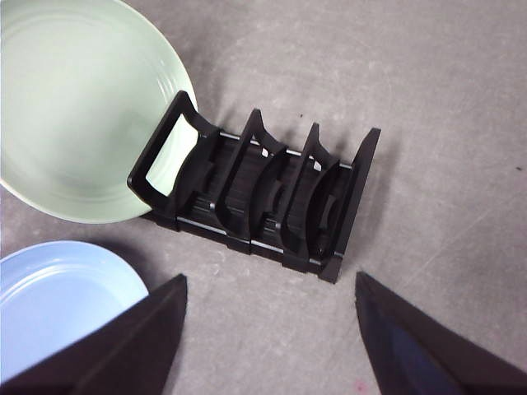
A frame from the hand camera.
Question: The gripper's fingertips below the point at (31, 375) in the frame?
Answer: no

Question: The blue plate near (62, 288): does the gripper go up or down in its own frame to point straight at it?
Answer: down

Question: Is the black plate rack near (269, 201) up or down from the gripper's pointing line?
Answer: down

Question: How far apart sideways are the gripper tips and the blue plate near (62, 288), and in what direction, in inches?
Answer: left: 7.5 in

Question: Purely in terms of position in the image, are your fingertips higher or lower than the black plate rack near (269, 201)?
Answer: lower

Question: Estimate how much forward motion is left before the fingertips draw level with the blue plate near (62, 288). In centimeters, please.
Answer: 18.5 cm

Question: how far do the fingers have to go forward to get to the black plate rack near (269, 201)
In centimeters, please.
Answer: 22.6 cm

